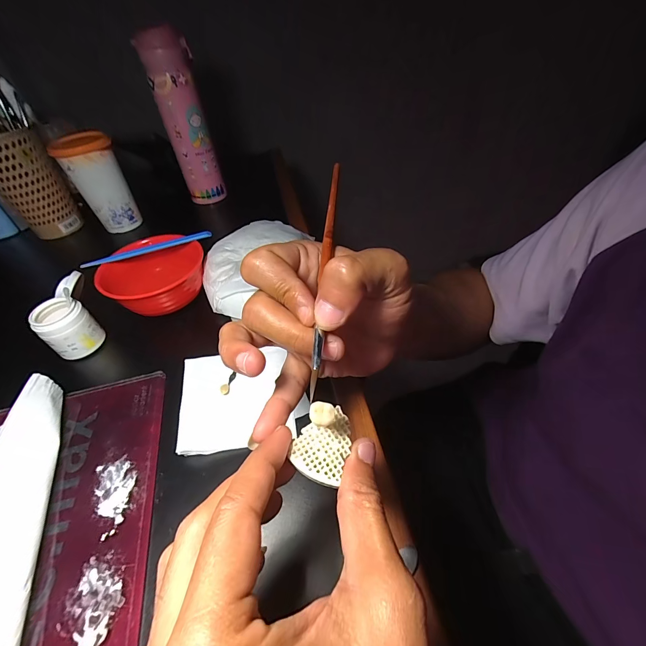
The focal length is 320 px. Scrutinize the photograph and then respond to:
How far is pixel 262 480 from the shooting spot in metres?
0.127

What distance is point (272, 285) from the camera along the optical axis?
168 mm

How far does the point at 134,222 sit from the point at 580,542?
0.684m

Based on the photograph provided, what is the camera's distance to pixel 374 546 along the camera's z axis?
120mm

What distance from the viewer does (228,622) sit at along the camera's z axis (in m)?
0.089

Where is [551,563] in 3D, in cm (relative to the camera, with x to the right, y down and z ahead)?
(23.5, 24.7, 32.9)

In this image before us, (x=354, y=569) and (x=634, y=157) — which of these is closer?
(x=354, y=569)

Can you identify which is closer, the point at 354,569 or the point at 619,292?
the point at 354,569

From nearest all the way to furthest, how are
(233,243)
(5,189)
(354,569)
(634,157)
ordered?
1. (354,569)
2. (634,157)
3. (233,243)
4. (5,189)

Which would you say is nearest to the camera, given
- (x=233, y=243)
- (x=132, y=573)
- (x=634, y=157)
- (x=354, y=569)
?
(x=354, y=569)

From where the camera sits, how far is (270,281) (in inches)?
6.59

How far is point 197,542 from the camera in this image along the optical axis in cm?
12.1

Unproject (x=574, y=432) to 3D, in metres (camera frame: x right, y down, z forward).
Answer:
(0.228, 0.099, 0.290)

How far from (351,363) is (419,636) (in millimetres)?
133

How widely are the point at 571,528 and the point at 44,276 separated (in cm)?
81.6

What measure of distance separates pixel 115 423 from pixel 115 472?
0.046m

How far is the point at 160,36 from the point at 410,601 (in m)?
0.609

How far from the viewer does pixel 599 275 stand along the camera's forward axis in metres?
0.231

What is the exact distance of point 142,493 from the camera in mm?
226

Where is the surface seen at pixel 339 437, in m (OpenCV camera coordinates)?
(0.008, 0.056, 0.156)

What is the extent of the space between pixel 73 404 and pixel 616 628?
0.494 m

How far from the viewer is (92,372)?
1.152 ft

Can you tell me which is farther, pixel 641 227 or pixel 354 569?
pixel 641 227
